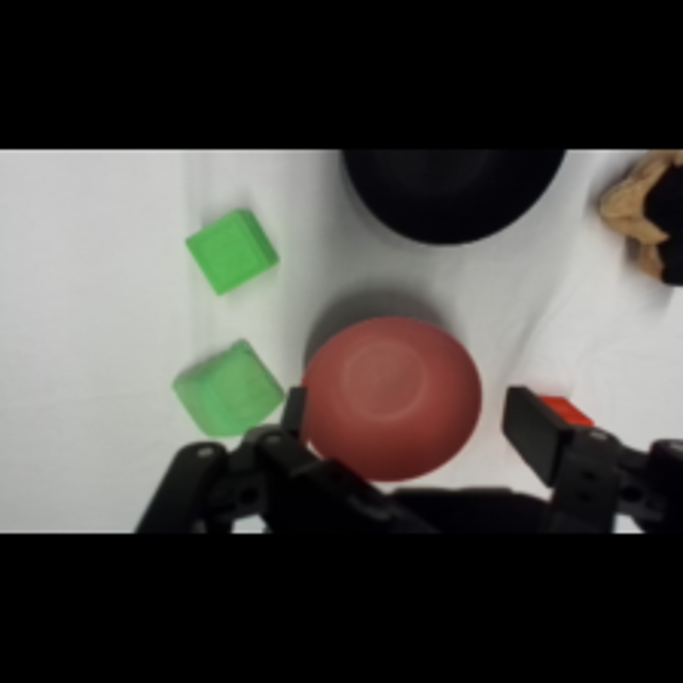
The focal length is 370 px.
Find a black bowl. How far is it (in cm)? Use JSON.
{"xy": [422, 196], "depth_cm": 34.8}
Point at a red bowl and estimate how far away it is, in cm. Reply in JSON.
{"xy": [391, 400], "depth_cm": 41.1}
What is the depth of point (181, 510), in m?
0.08
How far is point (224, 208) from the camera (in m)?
0.35
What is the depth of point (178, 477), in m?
0.09
